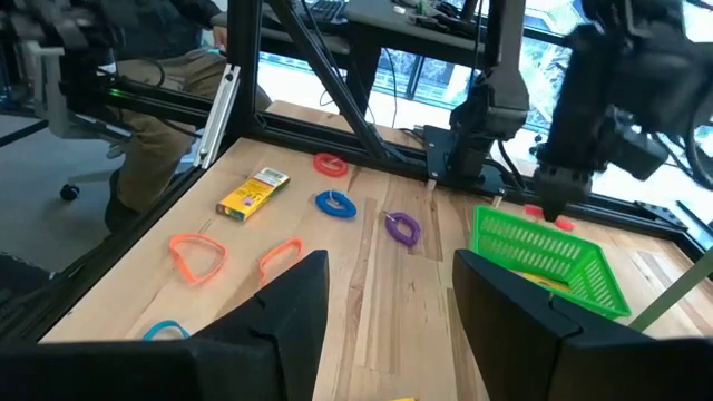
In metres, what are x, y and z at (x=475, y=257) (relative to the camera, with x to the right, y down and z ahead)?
(0.030, 0.016, 0.097)

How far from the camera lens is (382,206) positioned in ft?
1.62

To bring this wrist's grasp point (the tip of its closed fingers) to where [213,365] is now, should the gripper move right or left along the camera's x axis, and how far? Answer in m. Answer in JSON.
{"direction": "left", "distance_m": 0.026}

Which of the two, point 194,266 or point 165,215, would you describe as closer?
point 194,266

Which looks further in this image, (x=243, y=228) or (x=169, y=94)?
(x=169, y=94)

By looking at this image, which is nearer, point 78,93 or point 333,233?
point 333,233

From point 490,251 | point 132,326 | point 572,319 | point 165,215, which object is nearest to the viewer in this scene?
point 572,319

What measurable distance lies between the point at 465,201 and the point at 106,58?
0.60m

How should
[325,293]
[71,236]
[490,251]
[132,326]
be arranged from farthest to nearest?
[71,236] → [490,251] → [132,326] → [325,293]

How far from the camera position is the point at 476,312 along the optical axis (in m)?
0.09

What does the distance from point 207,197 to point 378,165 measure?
26.0 cm

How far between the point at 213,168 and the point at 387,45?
26.12 inches

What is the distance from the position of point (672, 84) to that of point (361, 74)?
81.2 centimetres

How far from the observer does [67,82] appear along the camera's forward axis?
0.55 metres

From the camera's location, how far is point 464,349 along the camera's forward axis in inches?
13.04

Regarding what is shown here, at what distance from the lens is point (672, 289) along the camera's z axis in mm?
333

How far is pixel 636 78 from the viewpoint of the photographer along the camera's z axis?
0.30 metres

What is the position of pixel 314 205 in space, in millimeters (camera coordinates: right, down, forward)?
(-63, 7, 464)

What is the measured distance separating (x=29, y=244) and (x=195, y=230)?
138.3 centimetres

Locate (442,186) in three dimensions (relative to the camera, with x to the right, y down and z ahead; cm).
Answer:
(12.7, -2.1, 57.7)

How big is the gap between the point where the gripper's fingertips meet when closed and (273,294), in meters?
0.05

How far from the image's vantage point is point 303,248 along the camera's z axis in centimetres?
39.4

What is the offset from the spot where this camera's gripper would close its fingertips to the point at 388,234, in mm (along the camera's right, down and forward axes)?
(20, 24, 339)

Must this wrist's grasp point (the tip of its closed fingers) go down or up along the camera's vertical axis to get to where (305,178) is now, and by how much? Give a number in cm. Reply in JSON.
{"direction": "up", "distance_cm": 4.8}

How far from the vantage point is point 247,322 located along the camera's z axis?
0.06 metres

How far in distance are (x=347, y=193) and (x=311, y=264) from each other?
1.357 ft

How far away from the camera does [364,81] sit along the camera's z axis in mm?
1018
